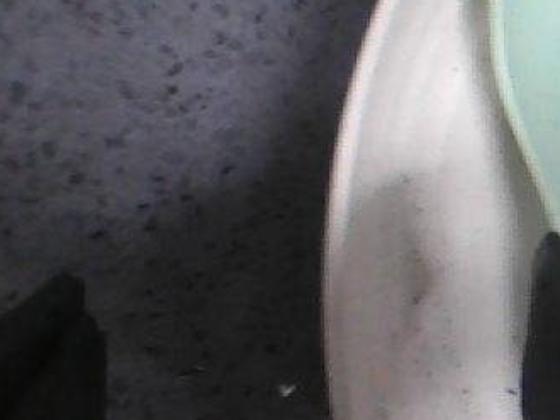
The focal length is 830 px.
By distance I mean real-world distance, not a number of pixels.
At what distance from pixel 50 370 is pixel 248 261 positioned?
0.205ft

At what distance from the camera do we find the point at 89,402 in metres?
0.111

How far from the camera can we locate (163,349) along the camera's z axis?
15.2 centimetres

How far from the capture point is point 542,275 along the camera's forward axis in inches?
4.41

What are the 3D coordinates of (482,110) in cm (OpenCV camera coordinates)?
(4.0, -1.9, 16.0)

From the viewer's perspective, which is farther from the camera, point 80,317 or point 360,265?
point 360,265

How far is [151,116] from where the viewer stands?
0.496ft

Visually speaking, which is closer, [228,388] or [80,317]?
[80,317]

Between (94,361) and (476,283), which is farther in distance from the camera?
(476,283)

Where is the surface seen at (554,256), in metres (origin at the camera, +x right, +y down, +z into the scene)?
(0.038, 0.007, 0.114)

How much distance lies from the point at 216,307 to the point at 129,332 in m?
0.016

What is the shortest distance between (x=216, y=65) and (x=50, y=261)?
45 millimetres

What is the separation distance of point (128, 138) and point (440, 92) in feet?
0.187

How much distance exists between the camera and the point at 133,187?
0.150 m

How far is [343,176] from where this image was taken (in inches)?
5.13

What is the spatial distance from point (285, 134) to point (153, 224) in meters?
0.030

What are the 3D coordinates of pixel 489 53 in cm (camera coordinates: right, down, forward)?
(4.0, -3.0, 15.4)

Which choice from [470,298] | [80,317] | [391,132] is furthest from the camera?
[470,298]

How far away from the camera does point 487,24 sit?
5.92 inches

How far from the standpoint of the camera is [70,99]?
14.7 cm

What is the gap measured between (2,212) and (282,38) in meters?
0.059

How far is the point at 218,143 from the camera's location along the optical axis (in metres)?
0.154

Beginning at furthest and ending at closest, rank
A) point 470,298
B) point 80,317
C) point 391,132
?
1. point 470,298
2. point 391,132
3. point 80,317
